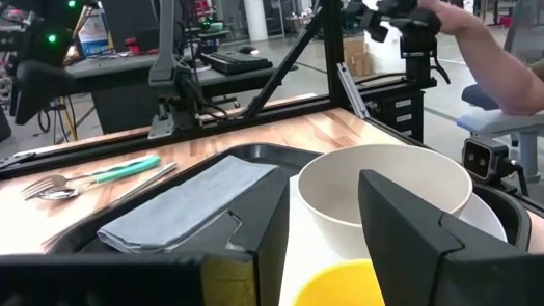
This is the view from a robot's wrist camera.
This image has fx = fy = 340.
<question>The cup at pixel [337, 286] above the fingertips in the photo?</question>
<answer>no</answer>
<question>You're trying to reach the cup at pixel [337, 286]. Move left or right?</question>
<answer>right</answer>
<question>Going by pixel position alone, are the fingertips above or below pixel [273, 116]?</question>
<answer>below</answer>
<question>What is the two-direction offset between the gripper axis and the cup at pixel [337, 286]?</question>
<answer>right by 0.017 m / down by 0.109 m</answer>
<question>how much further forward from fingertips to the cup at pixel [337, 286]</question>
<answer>0.063 m</answer>
